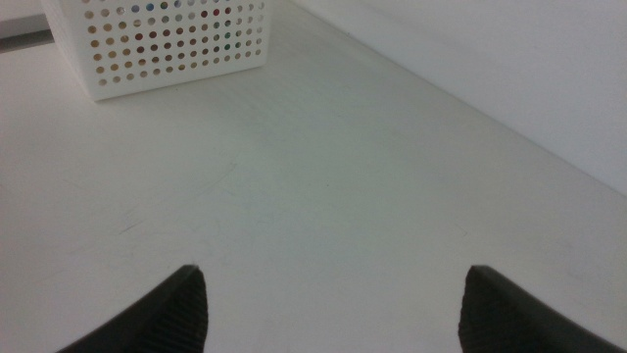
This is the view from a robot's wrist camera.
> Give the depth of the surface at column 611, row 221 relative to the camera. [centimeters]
Approximately 49.7 cm.
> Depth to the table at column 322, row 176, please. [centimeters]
Roughly 49.0 cm from the viewpoint.
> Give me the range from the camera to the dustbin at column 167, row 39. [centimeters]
51.9 cm.
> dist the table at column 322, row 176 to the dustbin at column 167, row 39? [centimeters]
About 24.3 cm, straight-line.
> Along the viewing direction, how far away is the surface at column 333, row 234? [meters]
Around 0.430 m.
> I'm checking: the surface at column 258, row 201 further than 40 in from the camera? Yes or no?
No
